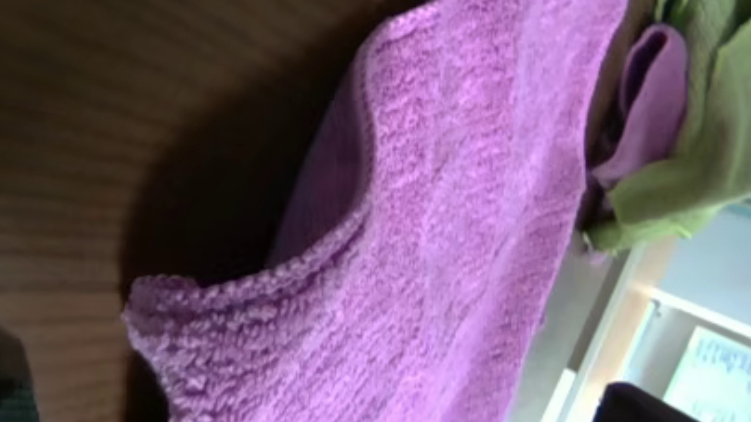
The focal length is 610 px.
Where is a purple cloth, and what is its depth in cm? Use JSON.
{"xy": [642, 132], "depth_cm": 41.0}
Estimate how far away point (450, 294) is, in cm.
25.7
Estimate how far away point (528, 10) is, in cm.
19.3
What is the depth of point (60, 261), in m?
0.099
